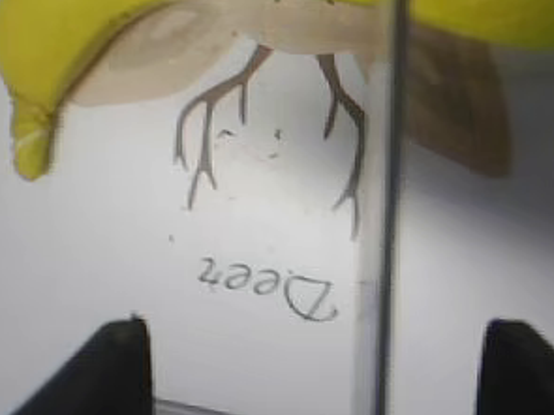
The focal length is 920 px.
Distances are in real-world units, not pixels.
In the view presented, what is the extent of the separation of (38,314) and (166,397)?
0.173ft

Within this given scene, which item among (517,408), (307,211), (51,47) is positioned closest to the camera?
(517,408)

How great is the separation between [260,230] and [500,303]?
3.18 inches

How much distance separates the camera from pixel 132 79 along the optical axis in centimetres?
30.3

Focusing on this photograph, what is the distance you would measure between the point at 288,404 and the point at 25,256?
0.339 feet

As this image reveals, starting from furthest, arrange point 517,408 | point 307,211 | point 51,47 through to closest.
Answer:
point 307,211, point 51,47, point 517,408

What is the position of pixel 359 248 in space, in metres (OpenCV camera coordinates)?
(0.027, 0.013, 0.300)

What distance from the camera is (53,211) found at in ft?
1.04

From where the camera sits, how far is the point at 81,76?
305 mm

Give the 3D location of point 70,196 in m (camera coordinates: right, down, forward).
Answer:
(-0.070, -0.004, 0.314)

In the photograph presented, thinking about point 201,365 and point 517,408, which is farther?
point 201,365

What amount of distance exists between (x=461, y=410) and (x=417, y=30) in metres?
0.12

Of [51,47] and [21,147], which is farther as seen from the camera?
[21,147]

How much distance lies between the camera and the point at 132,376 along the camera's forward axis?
109mm

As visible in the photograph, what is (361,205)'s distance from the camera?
297mm

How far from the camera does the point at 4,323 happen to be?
1.077 feet

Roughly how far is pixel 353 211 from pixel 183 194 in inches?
2.25

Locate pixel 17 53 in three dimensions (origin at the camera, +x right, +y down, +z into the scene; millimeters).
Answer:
(-79, -47, 281)

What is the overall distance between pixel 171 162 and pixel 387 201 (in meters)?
0.07

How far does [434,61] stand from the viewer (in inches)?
11.18

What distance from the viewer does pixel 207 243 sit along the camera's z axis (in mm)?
309

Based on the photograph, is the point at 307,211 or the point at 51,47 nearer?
the point at 51,47

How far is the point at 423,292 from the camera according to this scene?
29.9 cm
